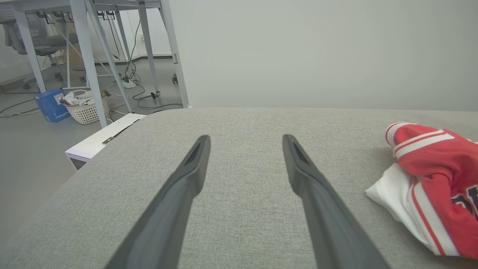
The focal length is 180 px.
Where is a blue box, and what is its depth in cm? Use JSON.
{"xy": [55, 112], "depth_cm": 124.5}
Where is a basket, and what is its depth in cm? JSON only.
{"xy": [83, 114], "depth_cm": 116.9}
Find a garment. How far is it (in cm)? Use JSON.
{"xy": [425, 189], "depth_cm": 18.0}
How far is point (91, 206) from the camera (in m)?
0.241
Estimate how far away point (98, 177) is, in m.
0.290
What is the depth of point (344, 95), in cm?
65.5
